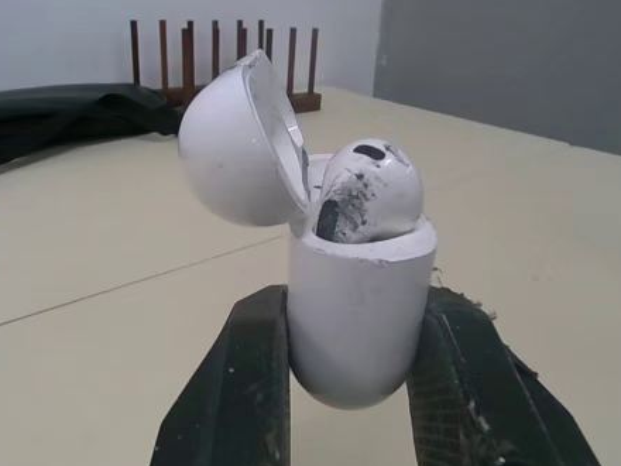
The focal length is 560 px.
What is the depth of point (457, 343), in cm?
7.1
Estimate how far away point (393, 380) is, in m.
0.08
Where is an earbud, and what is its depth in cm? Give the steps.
Position in the image: (373, 191)
Endpoints: (364, 241), (382, 139)
Size in the image = √((382 - 364)² + (241 - 139)²) = 104 px
True size ≈ 1.4 cm
Distance = focal length · true size / size in the image = 560 · 1.4 / 104 = 7.5 cm
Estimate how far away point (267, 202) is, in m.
0.07
